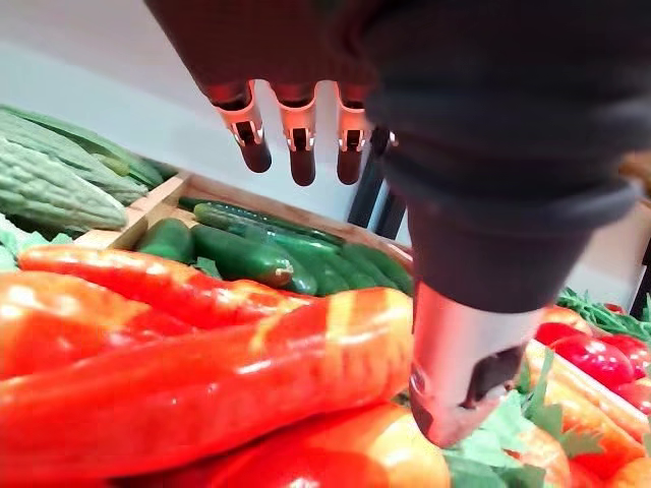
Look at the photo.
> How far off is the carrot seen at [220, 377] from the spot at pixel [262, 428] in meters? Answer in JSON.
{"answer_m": 0.023}
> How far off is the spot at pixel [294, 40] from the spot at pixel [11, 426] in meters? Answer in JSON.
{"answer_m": 0.126}
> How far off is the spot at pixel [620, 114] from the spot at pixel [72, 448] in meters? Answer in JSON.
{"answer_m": 0.143}
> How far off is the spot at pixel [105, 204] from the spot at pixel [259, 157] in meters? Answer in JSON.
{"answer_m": 0.113}
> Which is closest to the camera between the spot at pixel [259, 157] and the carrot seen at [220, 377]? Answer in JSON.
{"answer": "carrot seen at [220, 377]"}
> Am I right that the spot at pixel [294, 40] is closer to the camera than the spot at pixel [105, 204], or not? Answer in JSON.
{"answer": true}
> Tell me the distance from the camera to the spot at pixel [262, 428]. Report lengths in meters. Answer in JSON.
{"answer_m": 0.106}
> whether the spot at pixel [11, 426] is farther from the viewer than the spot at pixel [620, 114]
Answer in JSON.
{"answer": true}
